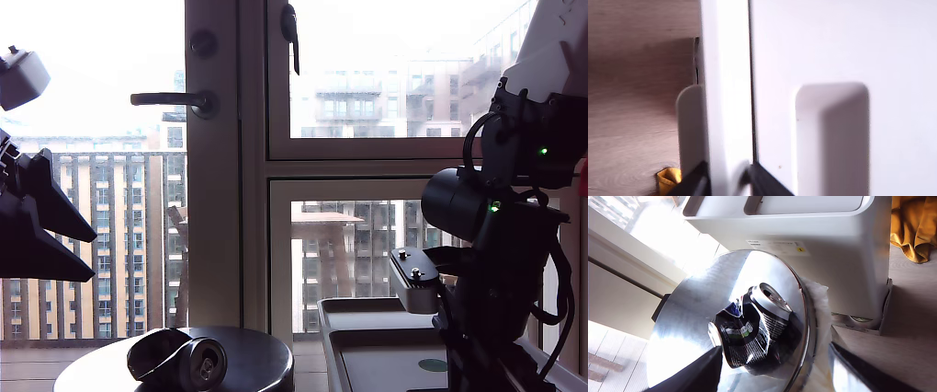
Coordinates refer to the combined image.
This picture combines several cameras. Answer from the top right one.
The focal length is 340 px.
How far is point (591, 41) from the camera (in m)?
0.73
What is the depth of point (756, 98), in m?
0.13
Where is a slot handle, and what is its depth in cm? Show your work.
Position in the image: (831, 144)
Edges: (794, 160), (868, 160)
Apparent size = 868 - 794 = 74 px
Real size ≈ 3.2 cm
Distance from the camera = focal length × real size / apparent size = 340 × 3.2 / 74 = 14.7 cm
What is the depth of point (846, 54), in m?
0.13
